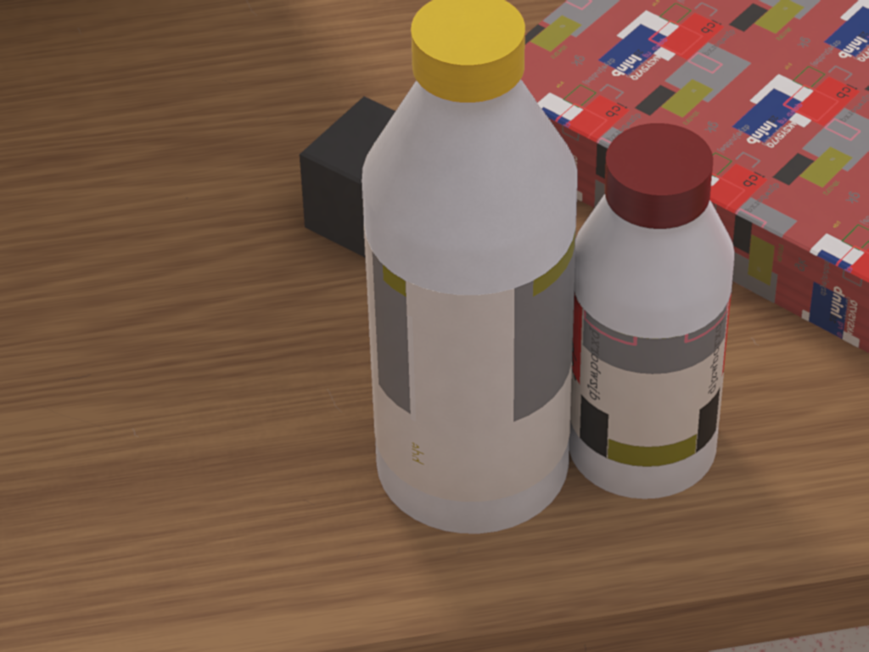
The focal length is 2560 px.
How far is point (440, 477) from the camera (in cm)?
76.2
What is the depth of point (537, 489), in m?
0.775
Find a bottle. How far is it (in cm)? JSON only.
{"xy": [470, 279], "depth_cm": 70.0}
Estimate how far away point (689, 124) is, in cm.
85.8
